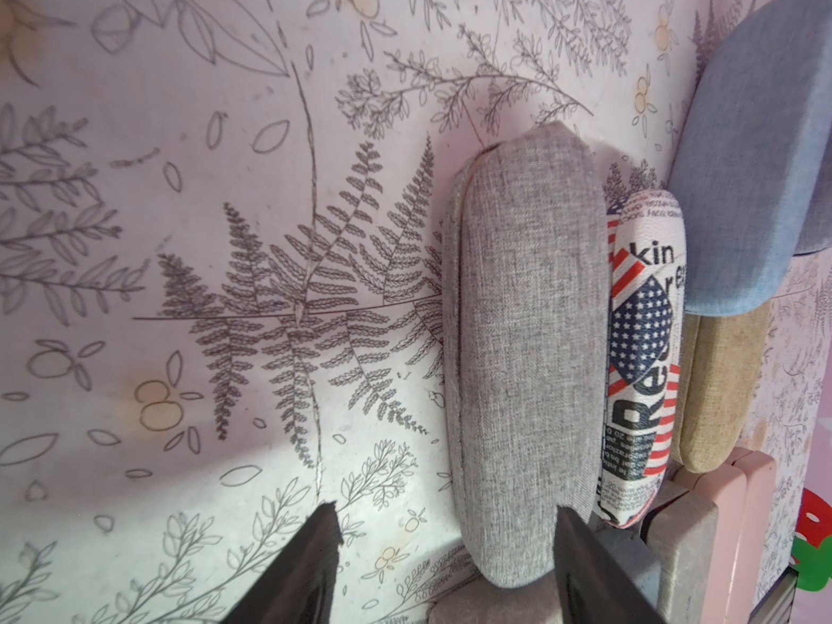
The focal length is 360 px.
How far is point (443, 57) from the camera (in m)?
0.12
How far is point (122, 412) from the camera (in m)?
0.09
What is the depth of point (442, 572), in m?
0.16
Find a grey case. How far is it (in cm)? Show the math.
Pixel: (527, 345)
Edge pixels: (526, 132), (526, 584)
Size in the image = 584 − 132 = 452 px
Actual size ≈ 15.8 cm
Distance = focal length × actual size ÷ size in the image = 360 × 15.8 ÷ 452 = 12.6 cm
